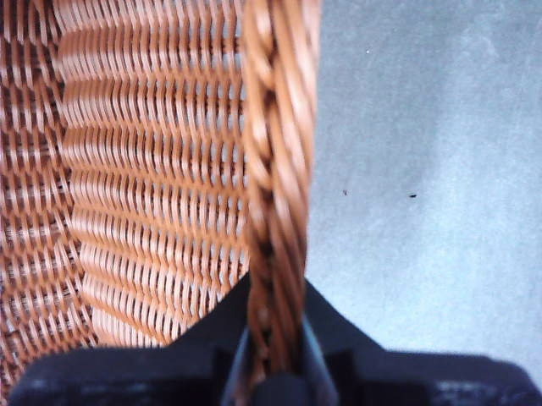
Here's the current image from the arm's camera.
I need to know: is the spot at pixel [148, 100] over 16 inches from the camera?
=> Nope
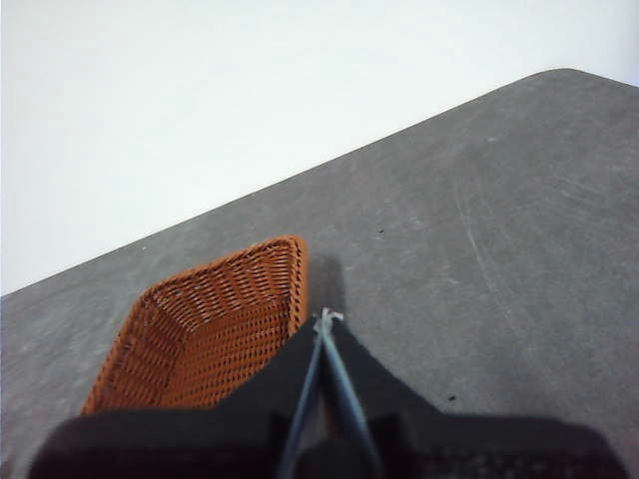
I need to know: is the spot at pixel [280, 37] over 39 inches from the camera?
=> Nope
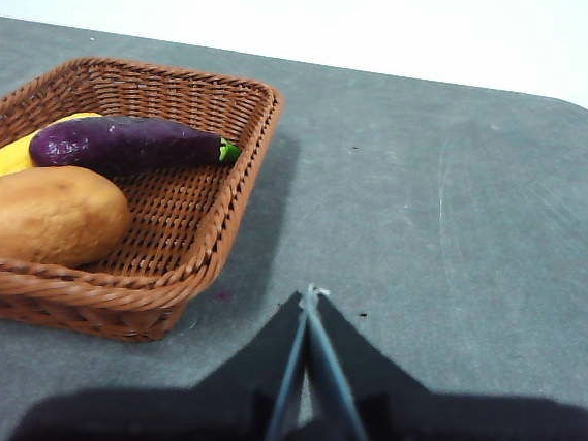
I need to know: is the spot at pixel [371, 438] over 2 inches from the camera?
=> Yep
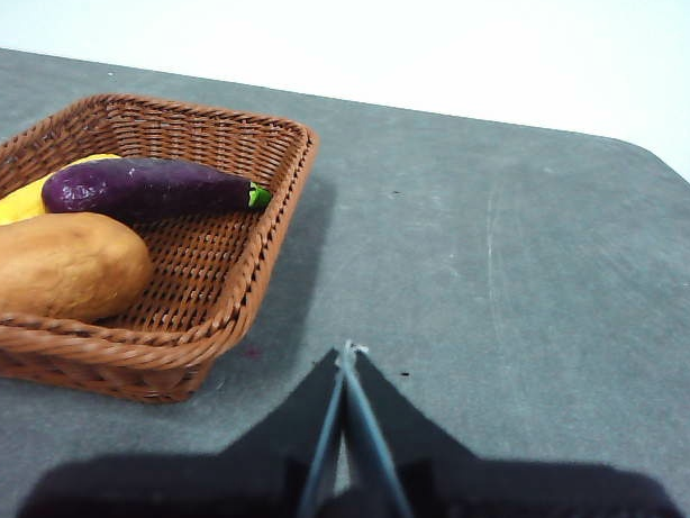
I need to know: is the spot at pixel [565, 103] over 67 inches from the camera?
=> Nope
